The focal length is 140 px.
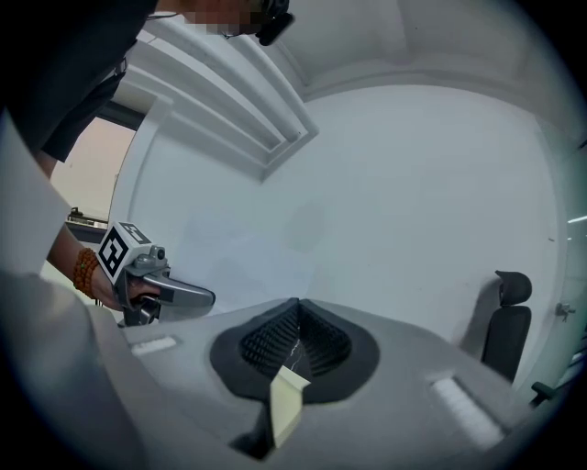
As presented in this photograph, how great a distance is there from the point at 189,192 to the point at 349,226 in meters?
1.094

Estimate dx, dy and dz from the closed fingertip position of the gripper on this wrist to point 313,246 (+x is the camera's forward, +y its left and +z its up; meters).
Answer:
(0.804, -0.125, -0.042)

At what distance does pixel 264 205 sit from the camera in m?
1.214

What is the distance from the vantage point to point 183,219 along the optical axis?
0.802 metres

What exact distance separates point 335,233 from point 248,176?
0.916 meters

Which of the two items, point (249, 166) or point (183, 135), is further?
point (249, 166)

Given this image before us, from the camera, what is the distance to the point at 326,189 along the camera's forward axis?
0.917 metres

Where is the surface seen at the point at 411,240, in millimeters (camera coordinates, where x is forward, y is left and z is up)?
(610, -617, -47)

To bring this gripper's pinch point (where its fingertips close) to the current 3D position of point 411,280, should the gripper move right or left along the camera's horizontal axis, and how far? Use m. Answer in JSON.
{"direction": "right", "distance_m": 0.617}

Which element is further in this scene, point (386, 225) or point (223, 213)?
point (223, 213)

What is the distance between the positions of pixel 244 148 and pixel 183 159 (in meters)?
0.538

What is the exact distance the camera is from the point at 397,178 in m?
0.677

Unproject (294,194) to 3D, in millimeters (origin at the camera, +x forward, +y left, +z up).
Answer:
(1053, 5, 297)

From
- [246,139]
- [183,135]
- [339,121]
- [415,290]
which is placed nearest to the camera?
[415,290]

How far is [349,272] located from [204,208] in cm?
108.5

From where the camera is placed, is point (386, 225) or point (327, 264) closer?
point (386, 225)

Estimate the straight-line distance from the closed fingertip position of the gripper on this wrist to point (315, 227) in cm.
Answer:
83.3

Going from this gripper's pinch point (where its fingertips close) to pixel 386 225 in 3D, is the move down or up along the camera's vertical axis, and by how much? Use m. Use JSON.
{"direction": "up", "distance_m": 0.091}

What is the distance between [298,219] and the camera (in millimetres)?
1001

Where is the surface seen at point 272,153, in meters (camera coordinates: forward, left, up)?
(1.270, 0.227, 0.788)

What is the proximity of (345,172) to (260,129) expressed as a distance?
0.880 metres

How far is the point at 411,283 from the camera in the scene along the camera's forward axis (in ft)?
1.898

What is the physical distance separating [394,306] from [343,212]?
2.032 ft

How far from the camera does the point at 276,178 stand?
118.5 cm

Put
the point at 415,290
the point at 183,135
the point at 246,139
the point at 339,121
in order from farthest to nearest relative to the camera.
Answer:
the point at 246,139 → the point at 339,121 → the point at 183,135 → the point at 415,290

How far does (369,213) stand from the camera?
74.8 cm

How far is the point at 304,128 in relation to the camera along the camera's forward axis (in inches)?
42.33
